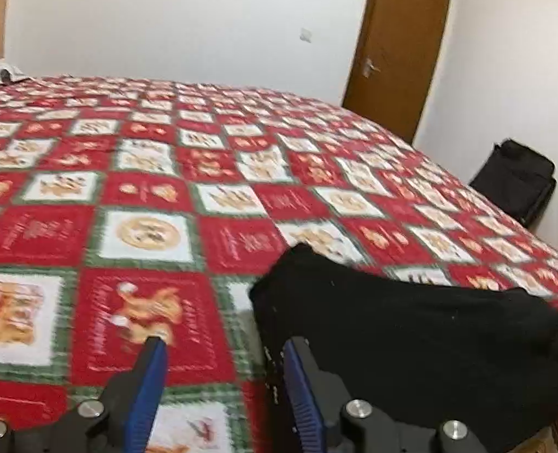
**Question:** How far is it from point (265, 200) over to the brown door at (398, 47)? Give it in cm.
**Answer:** 275.9 cm.

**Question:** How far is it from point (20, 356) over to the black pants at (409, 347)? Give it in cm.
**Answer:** 23.2 cm.

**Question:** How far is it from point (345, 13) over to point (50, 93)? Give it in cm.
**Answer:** 231.2 cm.

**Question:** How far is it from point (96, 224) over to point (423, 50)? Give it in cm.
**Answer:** 316.0 cm.

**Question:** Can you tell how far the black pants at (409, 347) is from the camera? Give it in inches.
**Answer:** 7.3 in.

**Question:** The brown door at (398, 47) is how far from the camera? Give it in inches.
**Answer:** 96.5 in.

